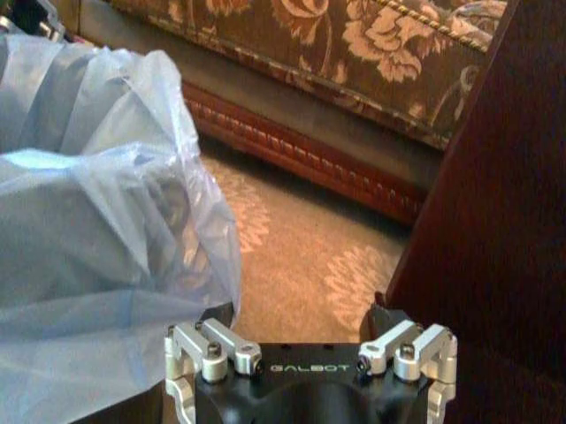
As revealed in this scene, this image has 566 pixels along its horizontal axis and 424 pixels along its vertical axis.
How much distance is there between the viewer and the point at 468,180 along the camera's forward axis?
42.1 centimetres

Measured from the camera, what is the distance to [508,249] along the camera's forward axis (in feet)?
1.461

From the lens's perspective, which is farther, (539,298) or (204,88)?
(204,88)

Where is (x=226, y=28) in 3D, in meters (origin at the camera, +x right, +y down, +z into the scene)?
(-0.135, -0.326, 0.658)

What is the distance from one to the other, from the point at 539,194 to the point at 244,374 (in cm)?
49.0

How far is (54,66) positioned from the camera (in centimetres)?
25.1

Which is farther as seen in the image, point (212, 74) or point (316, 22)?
point (212, 74)

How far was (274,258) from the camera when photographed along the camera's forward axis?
64.1cm

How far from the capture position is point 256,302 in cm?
52.4

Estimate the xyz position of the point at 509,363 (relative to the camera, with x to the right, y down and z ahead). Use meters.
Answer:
(0.394, 0.192, 0.503)

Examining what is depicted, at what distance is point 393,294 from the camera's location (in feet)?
1.631

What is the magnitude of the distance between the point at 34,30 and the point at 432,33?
68.5cm

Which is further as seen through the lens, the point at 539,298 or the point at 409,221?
the point at 409,221

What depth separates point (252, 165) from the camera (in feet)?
3.168

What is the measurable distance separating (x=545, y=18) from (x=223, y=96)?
659 millimetres

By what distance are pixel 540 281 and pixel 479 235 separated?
0.120 meters

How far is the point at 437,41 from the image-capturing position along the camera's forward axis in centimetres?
62.9
